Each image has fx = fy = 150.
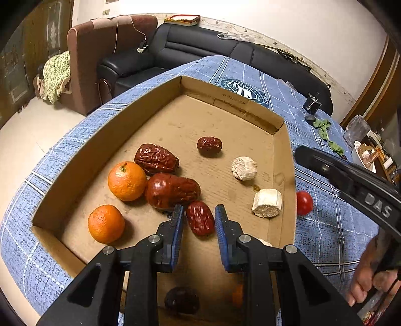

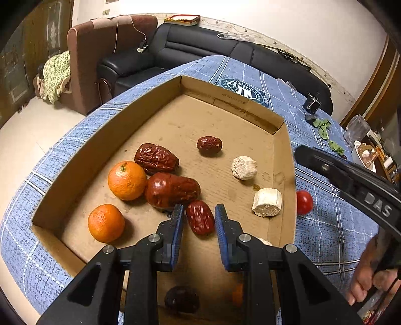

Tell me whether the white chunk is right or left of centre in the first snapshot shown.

right

